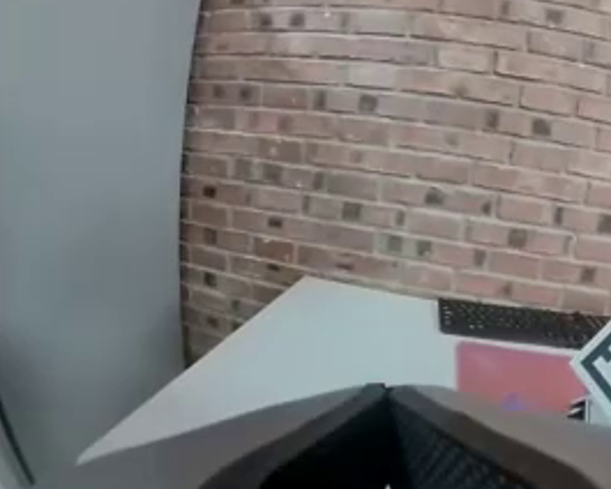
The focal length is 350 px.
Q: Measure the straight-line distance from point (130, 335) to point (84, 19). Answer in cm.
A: 60 cm
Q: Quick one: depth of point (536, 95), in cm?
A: 55 cm
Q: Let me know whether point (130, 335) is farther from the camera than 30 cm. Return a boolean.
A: true
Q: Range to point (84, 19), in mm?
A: 463 mm
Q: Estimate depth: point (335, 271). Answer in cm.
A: 79 cm
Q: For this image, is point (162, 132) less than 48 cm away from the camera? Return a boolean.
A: false
